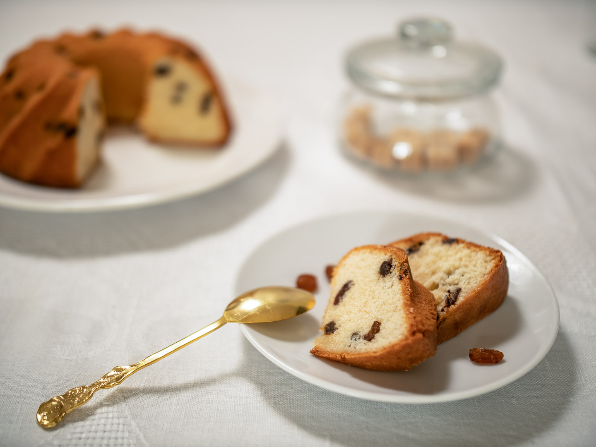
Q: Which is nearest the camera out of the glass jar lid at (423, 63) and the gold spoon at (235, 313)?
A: gold spoon
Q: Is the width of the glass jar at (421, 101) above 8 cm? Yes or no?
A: Yes.
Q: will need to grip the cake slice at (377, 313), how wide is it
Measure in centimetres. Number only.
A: 5.9
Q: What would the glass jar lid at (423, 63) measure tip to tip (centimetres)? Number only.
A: 11.2
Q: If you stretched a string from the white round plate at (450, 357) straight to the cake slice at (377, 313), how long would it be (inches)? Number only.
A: 1.6
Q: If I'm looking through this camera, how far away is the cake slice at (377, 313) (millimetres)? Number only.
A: 325
